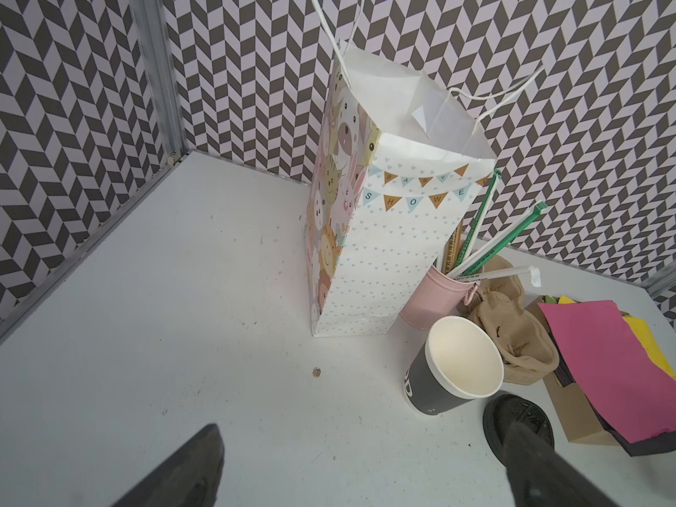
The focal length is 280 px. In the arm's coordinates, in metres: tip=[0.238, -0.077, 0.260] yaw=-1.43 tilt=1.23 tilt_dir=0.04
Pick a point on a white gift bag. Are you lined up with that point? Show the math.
White gift bag: at (406, 157)
Going straight down, the gripper lands: below the picture
Gap right in the picture ≈ 0.038 m
Gap up in the picture ≈ 0.182 m
Picture right, in the arm's axes = (cos(yaw), sin(yaw)) = (cos(-1.43), sin(-1.43)) = (0.140, -0.990)
Picture up, in the arm's axes = (-sin(yaw), cos(yaw)) = (0.990, 0.140)
Move = gap right × picture right + gap up × picture up = 0.038 × (0.140, -0.990) + 0.182 × (0.990, 0.140) = (0.185, -0.012) m
Target = tip + move = (0.238, -0.077) + (0.185, -0.012) = (0.423, -0.089) m
Distance to move = √(0.185² + (-0.012)²) = 0.185 m
Lined up (within 0.02 m)? 0.185 ≥ 0.02, so no
